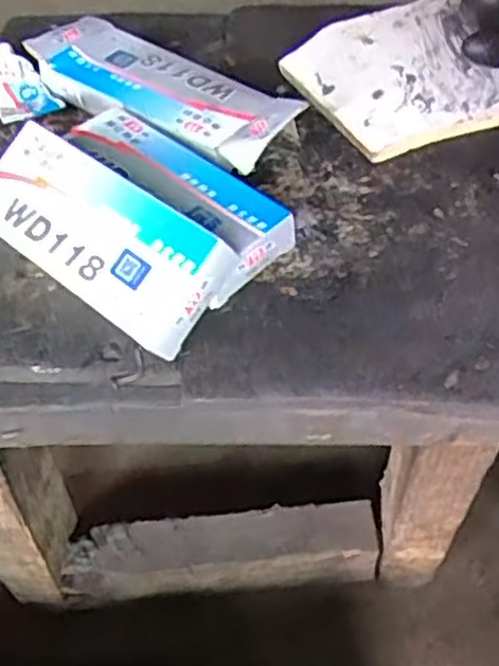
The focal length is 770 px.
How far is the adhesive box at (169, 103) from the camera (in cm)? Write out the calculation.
Endpoints: (24, 40), (270, 141)
Actual size ≈ 17.2 cm
Apparent size = √((270 − 24)² + (141 − 40)²) = 266 px
Depth = focal length × actual size / apparent size = 770 × 17.2 / 266 = 49.8 cm
